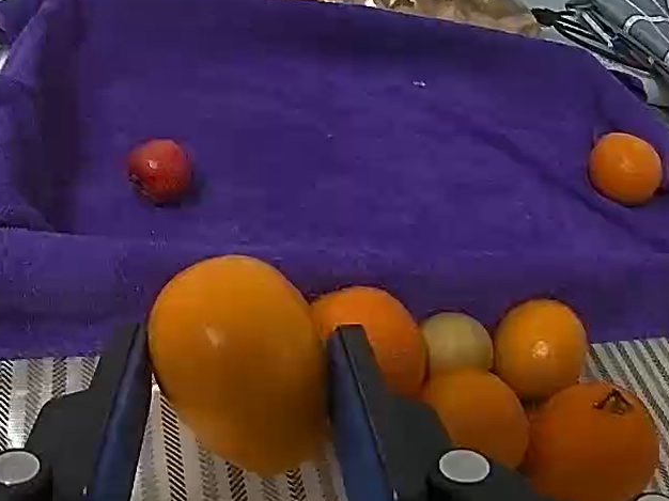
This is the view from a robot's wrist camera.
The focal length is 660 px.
Question: Moving the small red fruit seen at <159, 169> away from the photo's centre by pushing: which side is the pusher on, right or left?
a) right
b) left
Answer: a)

Question: If the photo is trimmed a little at a time from the bottom, which of the small red fruit seen at <159, 169> or the big oval orange fruit seen at <243, 375> gets cut off first?
a) the small red fruit
b) the big oval orange fruit
Answer: b)

Question: Moving straight at a fixed speed, which of the big oval orange fruit seen at <243, 375> or the small red fruit seen at <159, 169> would take the camera fewer seconds to touch?
a) the big oval orange fruit
b) the small red fruit
Answer: a)

